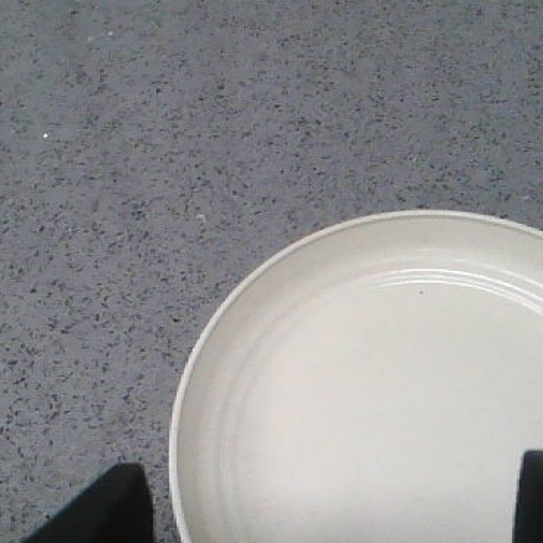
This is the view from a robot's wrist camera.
Operator: What is the remaining forward travel for the fingers to reach the white plate? In centimetres, please. Return JSON.
Robot: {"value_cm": 16.1}
Operator: Sideways distance, fingertips to the white plate? In centimetres, please. Return JSON. Count left as positive.
Robot: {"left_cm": -1.8}
